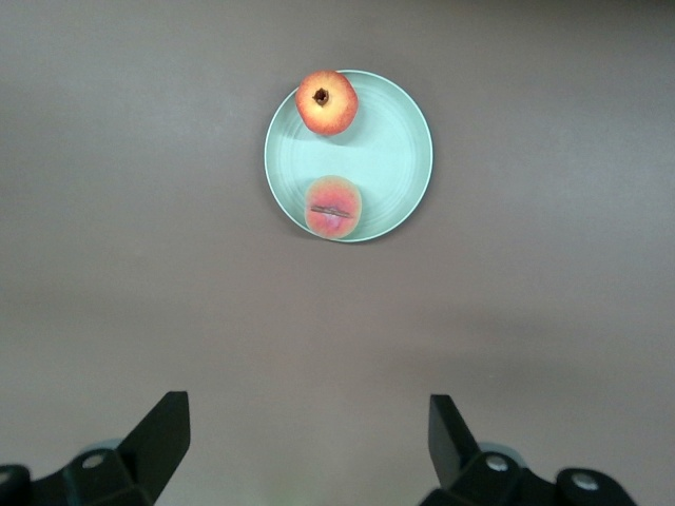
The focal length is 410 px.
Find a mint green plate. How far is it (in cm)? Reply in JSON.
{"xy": [383, 153], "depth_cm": 56.3}
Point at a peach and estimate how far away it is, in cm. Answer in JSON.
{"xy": [331, 197], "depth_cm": 51.5}
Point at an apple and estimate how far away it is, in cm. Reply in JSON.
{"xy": [327, 100], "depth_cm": 47.6}
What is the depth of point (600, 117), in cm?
55.0
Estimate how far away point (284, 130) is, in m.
0.552
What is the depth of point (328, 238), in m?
0.547
